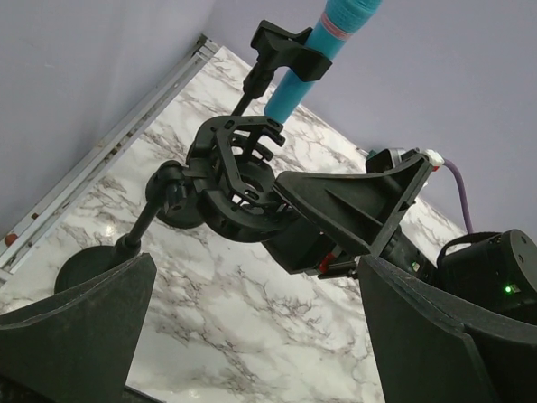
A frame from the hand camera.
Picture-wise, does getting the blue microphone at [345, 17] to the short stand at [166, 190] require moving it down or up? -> down
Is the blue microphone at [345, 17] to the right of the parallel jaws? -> yes
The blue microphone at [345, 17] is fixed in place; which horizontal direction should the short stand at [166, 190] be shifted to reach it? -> right
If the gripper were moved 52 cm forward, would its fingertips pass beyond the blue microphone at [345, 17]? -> yes
